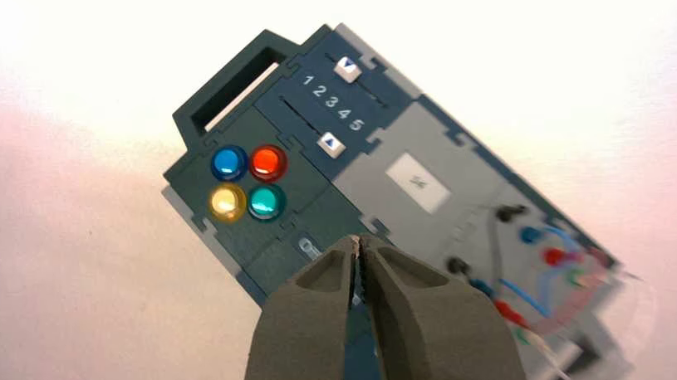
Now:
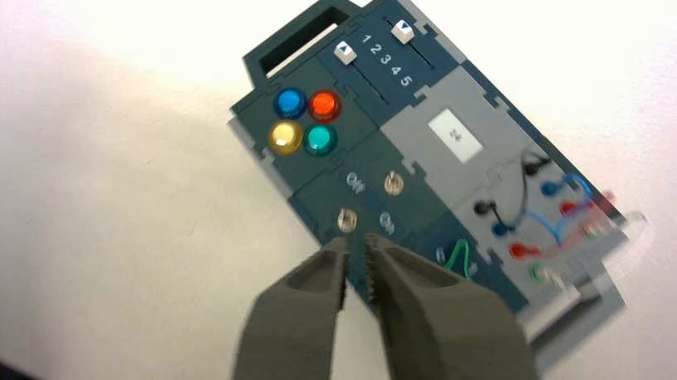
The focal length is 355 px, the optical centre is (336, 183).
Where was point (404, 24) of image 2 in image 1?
[348, 62]
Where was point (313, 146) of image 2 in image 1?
[259, 210]
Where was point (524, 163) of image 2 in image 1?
[498, 208]
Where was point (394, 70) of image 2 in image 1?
[343, 114]
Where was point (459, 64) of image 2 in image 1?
[414, 99]
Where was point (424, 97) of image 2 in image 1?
[379, 141]
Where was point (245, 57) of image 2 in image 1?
[175, 115]
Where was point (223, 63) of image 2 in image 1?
[162, 113]
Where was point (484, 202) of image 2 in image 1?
[458, 257]
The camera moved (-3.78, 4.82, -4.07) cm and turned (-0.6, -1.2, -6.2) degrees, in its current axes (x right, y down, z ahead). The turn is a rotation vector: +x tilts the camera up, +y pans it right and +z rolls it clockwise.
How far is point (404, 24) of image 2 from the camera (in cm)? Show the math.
Same point in image 1: (348, 62)
Lens distortion: small
With the camera's turn undone = (348, 62) rotated by (0.6, 1.2, 6.2) degrees = (369, 60)
Parallax in y = 60 - 24 = 36 px
Pixels from centre = 60 - 183 = -123 px
Depth = (focal length * move down - pixels from centre * move ahead) / parallax = (355 * 4.82 - (-123) * (-4.07)) / 36 = (1711.1 - 500.61) / 36 = 1210.49 / 36 = 33.6 cm
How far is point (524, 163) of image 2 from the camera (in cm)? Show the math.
Same point in image 1: (498, 208)
Lens distortion: small
With the camera's turn undone = (498, 208) rotated by (0.6, 1.2, 6.2) degrees = (503, 222)
Parallax in y = 222 - 163 = 59 px
Pixels from centre = 222 - 183 = 39 px
Depth = (focal length * move down - pixels from centre * move ahead) / parallax = (355 * 4.82 - 39 * (-4.07)) / 59 = (1711.1 - (-158.73)) / 59 = 1869.83 / 59 = 31.7 cm
